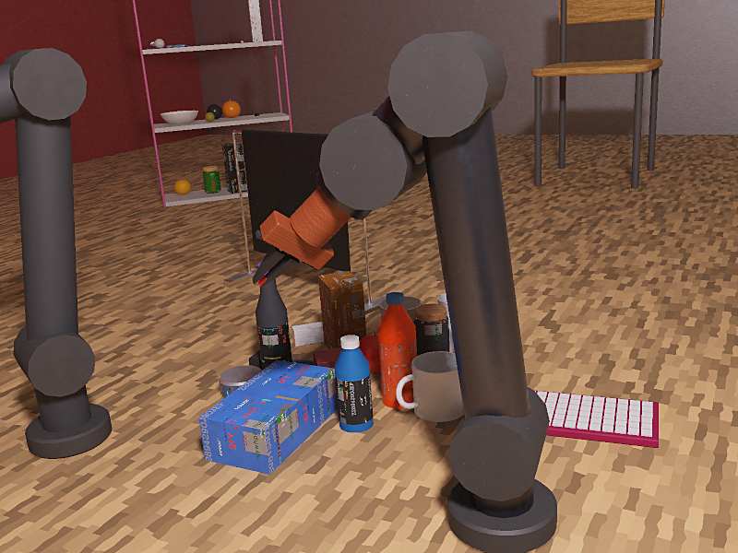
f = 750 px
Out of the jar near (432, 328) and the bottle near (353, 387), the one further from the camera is the jar.
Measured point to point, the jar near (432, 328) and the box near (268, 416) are 0.39m apart.
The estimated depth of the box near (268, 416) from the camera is 1.16m.
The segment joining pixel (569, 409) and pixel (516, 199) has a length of 1.70m.
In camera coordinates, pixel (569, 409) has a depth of 1.24m.
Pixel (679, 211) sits 2.51m from the camera.
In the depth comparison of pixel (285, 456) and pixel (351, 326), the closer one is pixel (285, 456).
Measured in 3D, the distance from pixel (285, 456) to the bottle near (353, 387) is 0.15m.
